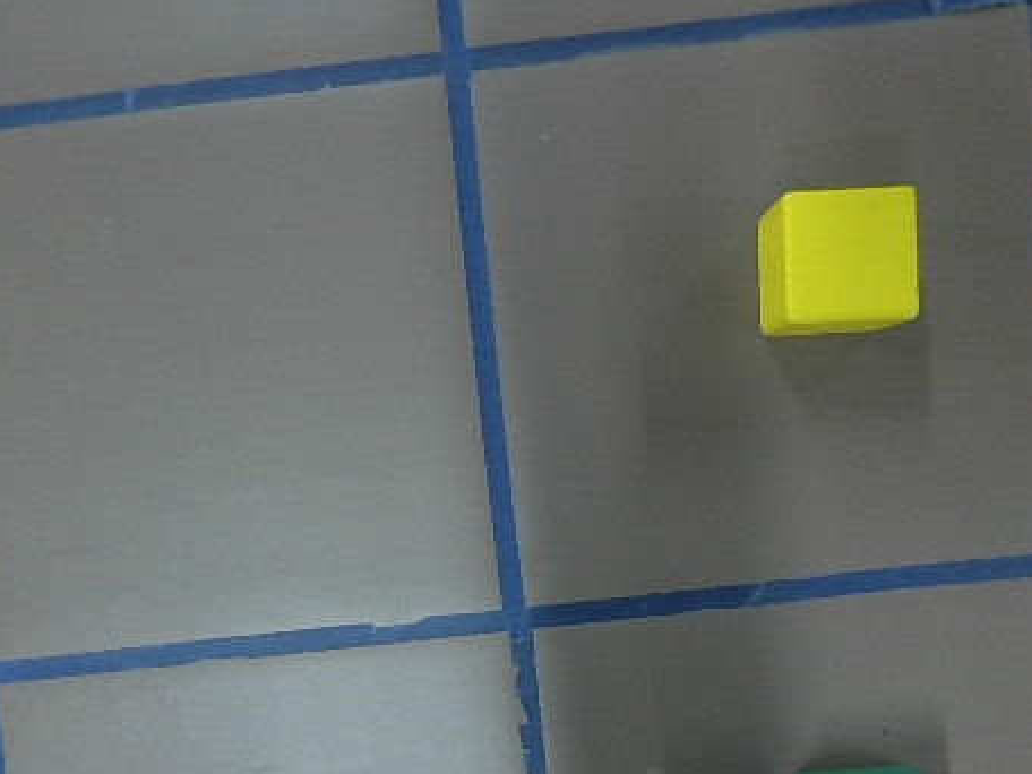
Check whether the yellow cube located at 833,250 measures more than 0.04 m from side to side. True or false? True
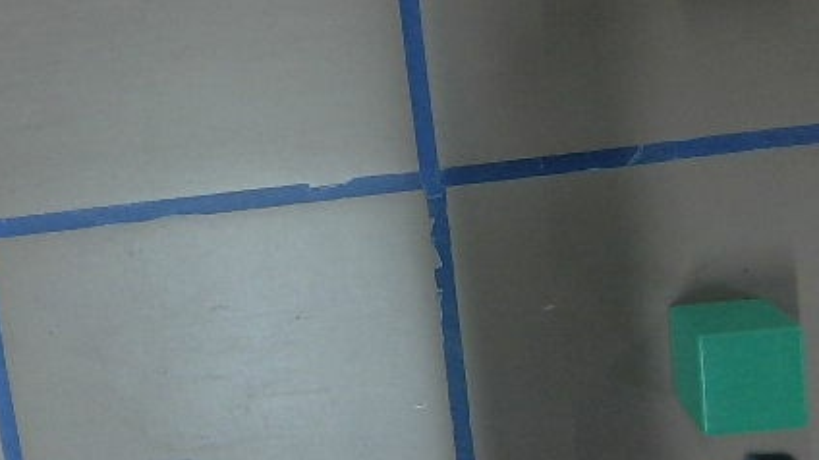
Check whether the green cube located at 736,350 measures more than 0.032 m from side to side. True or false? True
